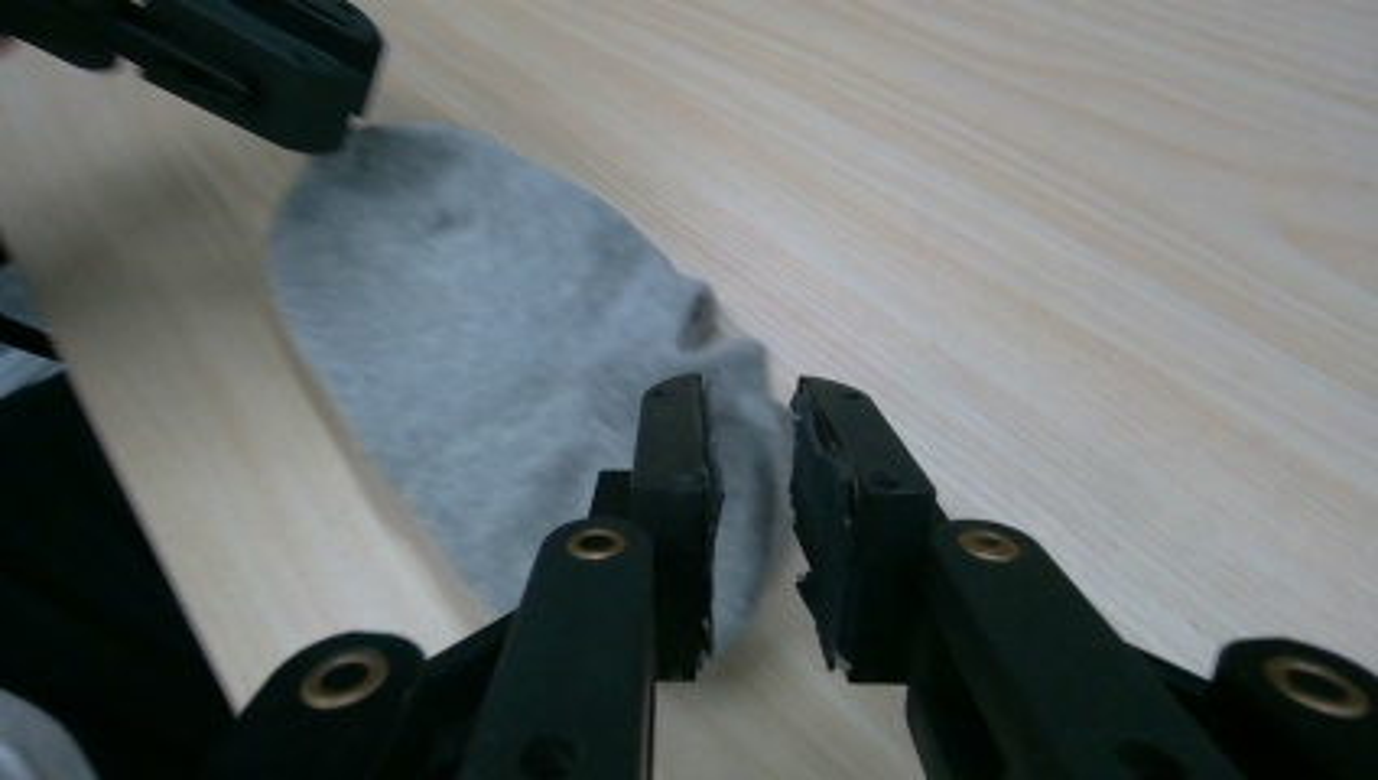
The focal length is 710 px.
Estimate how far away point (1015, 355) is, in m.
0.16
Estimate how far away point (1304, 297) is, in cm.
15.7
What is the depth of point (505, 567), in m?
0.14
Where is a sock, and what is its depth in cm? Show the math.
Position in the image: (489, 349)
Endpoints: (412, 515), (667, 260)
Size in pixels = √((667 − 412)² + (515 − 260)²) = 361 px
True size ≈ 8.5 cm
Depth = focal length × true size / size in pixels = 710 × 8.5 / 361 = 16.7 cm
